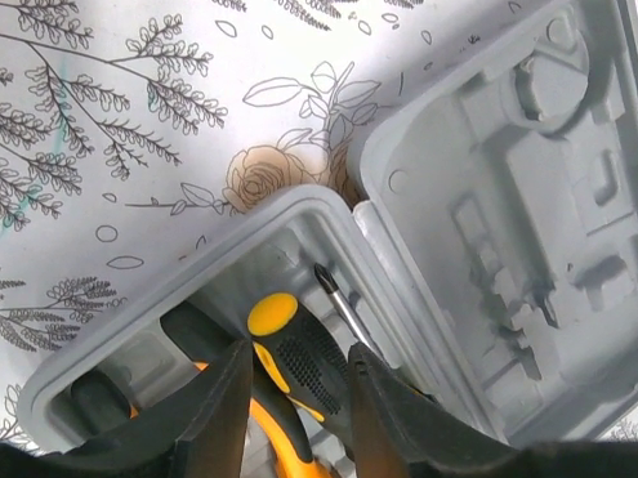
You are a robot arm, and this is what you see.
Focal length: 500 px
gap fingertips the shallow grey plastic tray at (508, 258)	0.112 meters
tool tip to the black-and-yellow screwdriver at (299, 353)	0.013 meters
